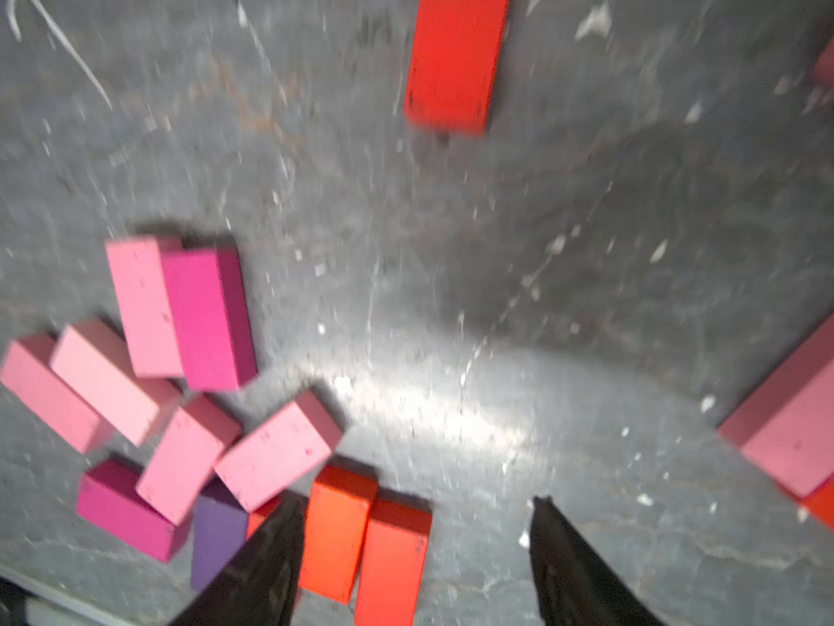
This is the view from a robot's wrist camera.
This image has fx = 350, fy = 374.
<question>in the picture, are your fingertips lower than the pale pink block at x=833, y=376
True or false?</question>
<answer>True</answer>
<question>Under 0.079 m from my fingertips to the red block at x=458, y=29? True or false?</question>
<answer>False</answer>
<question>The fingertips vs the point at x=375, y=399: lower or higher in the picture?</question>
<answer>Lower</answer>
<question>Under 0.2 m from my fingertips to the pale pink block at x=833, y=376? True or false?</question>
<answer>True</answer>
